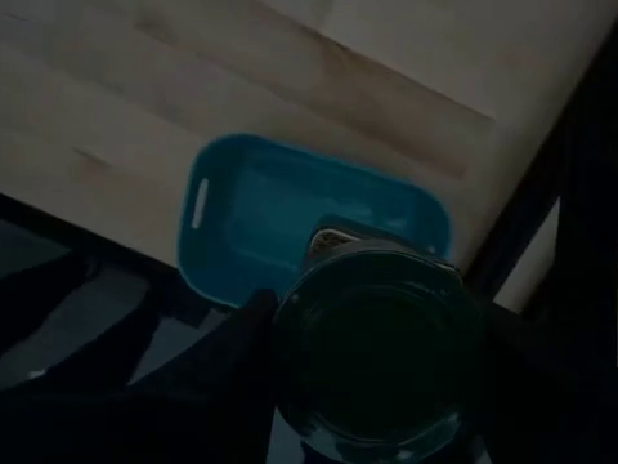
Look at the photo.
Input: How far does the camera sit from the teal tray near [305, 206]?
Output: about 30.1 cm
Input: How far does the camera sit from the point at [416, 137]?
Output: about 28.2 cm
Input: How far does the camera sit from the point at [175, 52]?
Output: about 28.0 cm
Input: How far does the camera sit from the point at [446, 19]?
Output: about 25.8 cm
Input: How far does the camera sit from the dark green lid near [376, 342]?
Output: about 8.3 cm
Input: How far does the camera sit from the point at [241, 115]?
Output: about 28.8 cm
